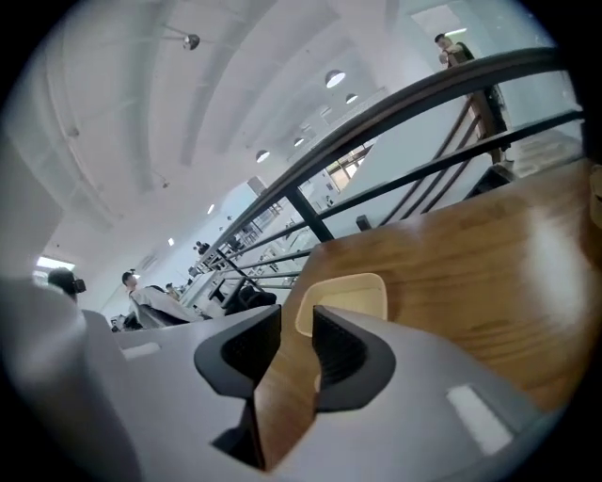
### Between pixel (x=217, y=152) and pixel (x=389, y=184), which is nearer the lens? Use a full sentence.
In the depth comparison of pixel (x=389, y=184) and pixel (x=217, y=152), the closer one is pixel (x=389, y=184).

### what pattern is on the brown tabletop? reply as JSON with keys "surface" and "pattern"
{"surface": "brown tabletop", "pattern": "wood grain"}

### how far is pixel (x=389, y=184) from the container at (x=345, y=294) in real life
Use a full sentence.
The distance from the container at (x=345, y=294) to pixel (x=389, y=184) is 15 inches.

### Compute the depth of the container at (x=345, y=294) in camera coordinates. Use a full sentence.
The container at (x=345, y=294) has a depth from the camera of 11 inches.

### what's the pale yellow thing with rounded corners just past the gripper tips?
a shallow plastic container

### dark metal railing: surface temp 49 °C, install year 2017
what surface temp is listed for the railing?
49 °C

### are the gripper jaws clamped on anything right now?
No, the jaws are open with nothing held between them.

